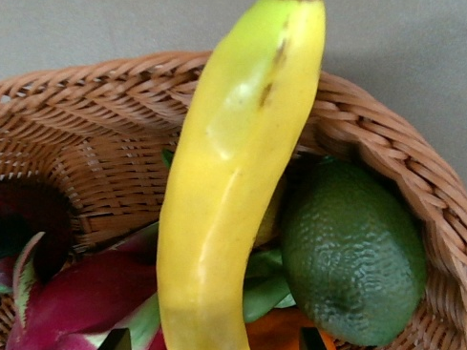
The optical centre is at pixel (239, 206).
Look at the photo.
camera frame is x right, y up, z backward. where is the banana, in centimetres? Answer: (-0.4, -0.3, -13.4)
